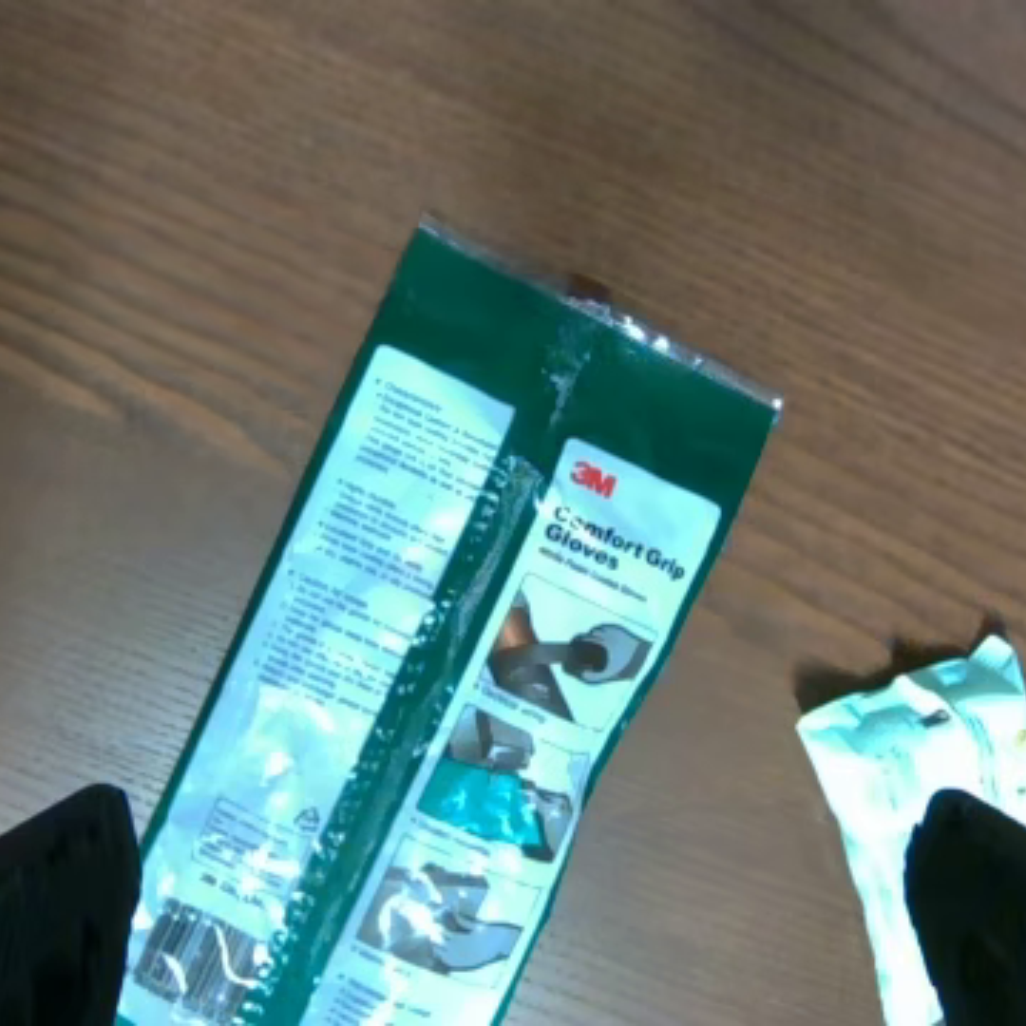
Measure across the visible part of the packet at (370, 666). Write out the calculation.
Real size ≈ 12.8 cm
Edges: (248, 611), (596, 768)
Size in pixels = √((596 − 248)² + (768 − 611)²) = 382 px
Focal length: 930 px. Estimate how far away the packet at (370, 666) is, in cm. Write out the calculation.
Depth = focal length × real size ÷ size in pixels = 930 × 12.8 ÷ 382 = 31.2 cm
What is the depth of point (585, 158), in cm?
31.7
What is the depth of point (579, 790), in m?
0.312
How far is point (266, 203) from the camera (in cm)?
31.0
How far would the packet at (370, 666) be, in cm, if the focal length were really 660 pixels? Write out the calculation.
Depth = focal length × real size ÷ size in pixels = 660 × 12.8 ÷ 382 = 22.1 cm
